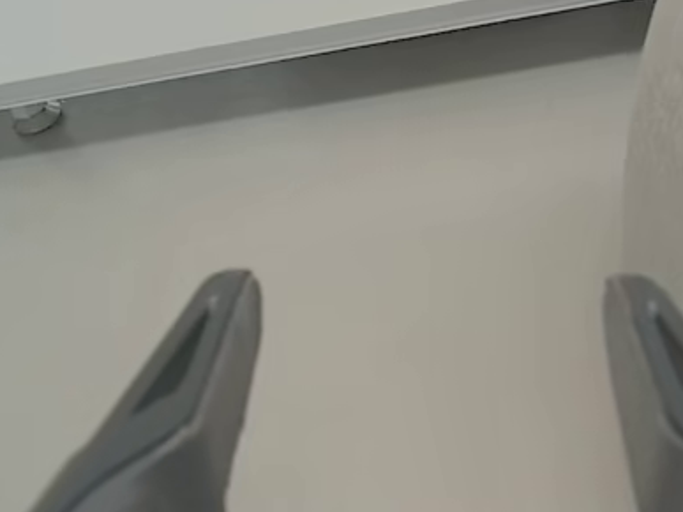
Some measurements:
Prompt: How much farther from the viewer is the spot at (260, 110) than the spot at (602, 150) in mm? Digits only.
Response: 100

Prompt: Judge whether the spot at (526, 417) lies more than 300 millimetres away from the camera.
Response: Yes

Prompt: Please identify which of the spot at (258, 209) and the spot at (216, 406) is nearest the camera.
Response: spot at (216, 406)

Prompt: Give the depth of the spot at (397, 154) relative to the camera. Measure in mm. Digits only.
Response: 586

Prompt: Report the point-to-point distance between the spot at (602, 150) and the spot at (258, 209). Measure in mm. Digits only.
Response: 229

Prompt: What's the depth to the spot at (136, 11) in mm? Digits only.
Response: 555

